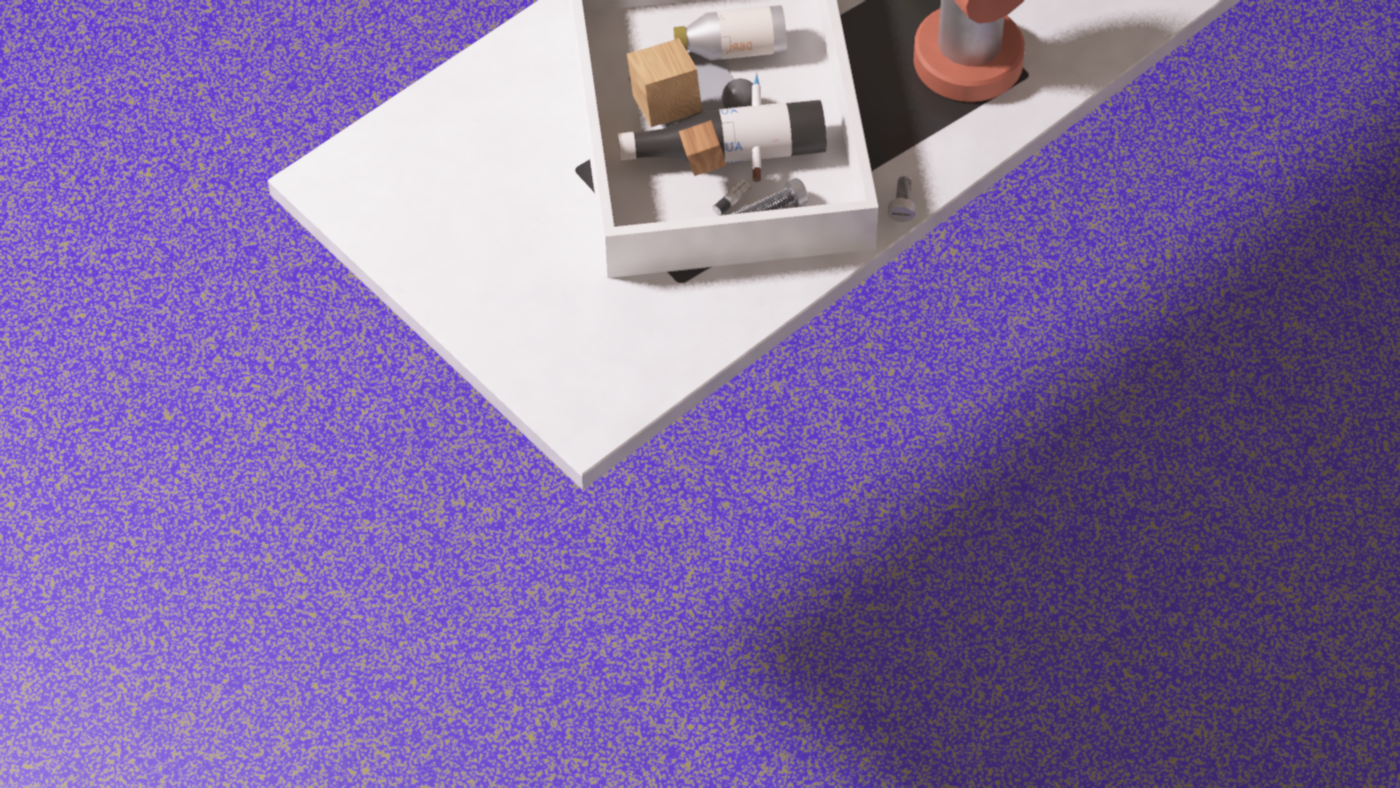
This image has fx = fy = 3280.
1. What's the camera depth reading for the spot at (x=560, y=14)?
3.84 metres
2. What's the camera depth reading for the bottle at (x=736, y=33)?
3.75 metres
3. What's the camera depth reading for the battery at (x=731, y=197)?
3.66 metres
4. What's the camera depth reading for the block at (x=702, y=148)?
3.61 metres
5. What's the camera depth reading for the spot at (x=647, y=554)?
4.41 metres
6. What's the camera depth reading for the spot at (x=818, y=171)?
3.70 metres
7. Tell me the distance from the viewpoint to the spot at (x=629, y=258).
3.59 metres
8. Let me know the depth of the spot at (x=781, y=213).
3.57 metres
